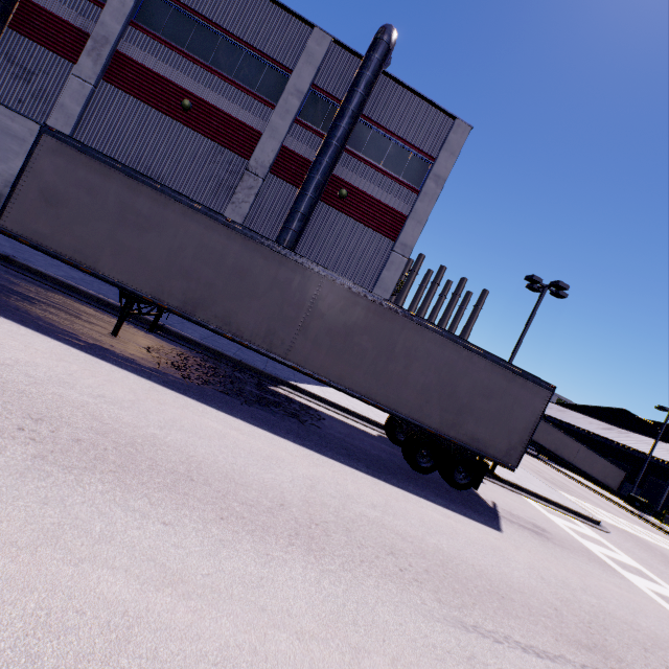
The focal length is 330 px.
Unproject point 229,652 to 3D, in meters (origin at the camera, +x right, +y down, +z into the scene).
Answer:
(-0.79, 2.39, 2.51)

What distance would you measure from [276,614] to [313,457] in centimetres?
400

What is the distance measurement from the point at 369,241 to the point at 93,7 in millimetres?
15638

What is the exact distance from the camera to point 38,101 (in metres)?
14.4

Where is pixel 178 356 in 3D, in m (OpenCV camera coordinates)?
(-4.47, 0.64, 9.56)

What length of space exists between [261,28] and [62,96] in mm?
9295

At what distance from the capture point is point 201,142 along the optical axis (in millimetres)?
15477

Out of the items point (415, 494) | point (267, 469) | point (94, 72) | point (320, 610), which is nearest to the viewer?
point (320, 610)

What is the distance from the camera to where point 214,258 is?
8680 millimetres

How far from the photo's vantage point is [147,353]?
8539 millimetres

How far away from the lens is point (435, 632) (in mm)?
3721

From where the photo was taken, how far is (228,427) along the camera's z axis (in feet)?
21.3

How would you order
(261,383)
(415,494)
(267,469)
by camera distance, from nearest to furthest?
(267,469)
(415,494)
(261,383)

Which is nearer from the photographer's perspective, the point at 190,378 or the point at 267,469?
the point at 267,469

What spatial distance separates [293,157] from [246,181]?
2583 mm

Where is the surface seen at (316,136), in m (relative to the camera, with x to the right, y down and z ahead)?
(-0.89, -9.60, 16.22)

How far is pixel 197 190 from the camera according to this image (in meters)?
15.6

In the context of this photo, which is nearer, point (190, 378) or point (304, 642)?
point (304, 642)

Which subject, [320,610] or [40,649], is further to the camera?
[320,610]

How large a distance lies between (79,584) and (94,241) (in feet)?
27.1

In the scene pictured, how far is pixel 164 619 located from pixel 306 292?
7277mm

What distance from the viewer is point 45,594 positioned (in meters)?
2.31

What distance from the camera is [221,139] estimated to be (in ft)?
51.2
